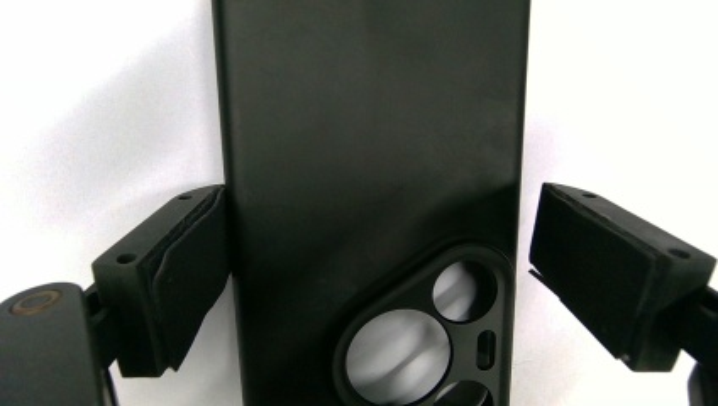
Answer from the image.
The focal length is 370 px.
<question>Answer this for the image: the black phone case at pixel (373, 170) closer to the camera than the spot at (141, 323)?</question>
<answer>no</answer>
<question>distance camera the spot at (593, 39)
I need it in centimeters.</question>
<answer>10.6 cm</answer>
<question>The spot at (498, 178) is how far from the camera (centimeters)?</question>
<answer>8.9 cm</answer>
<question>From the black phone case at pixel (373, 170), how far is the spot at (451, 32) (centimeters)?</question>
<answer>3.5 cm</answer>
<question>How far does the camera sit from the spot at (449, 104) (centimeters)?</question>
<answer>8.5 cm</answer>
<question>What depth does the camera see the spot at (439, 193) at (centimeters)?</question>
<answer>8.8 cm</answer>
